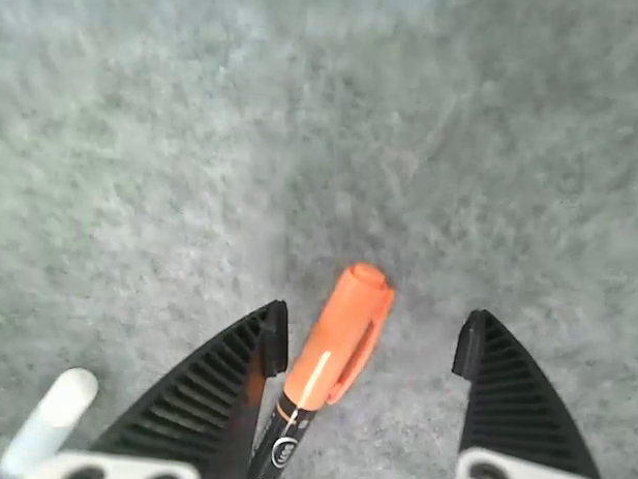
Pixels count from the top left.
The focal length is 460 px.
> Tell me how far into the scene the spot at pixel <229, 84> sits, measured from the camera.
~116 mm
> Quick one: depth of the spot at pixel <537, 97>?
~111 mm
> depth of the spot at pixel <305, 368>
~122 mm
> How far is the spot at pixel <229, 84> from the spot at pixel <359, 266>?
~56 mm
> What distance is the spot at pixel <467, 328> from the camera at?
~113 mm
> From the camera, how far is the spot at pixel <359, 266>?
~119 mm
